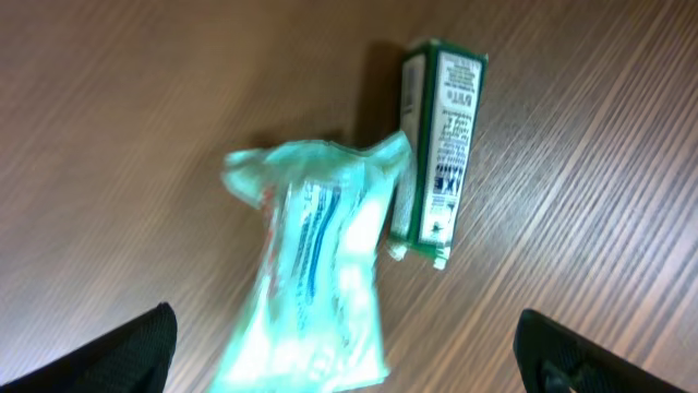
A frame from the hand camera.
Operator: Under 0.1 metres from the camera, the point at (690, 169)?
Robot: No.
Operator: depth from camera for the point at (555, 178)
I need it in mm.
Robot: Maybe 219 millimetres.
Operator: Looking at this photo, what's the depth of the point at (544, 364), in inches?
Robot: Depth: 3.2 inches.
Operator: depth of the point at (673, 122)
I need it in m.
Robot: 0.232 metres from the camera.
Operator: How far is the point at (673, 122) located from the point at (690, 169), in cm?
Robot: Looks like 3.6 centimetres.
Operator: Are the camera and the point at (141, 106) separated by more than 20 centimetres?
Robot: No.
